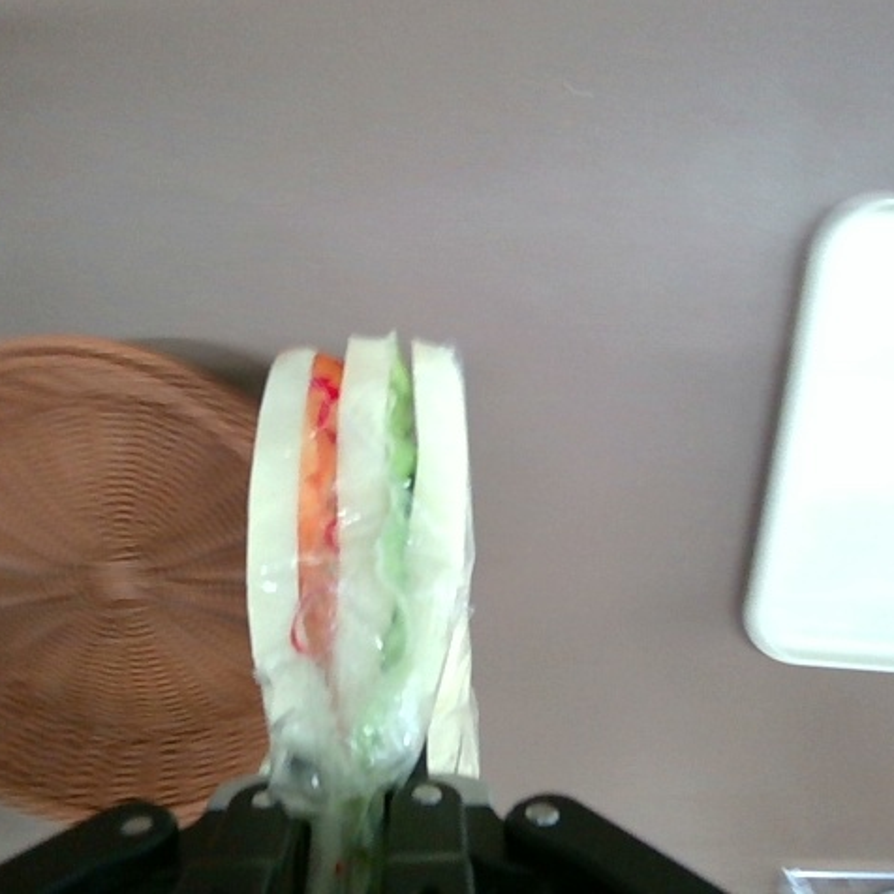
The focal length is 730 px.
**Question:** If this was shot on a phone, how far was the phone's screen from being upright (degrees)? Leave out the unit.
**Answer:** 76

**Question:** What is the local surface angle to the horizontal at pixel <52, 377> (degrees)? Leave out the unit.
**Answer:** 60

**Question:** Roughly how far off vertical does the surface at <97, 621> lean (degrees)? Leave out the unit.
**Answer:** 89

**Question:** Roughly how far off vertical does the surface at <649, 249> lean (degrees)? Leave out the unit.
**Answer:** 90

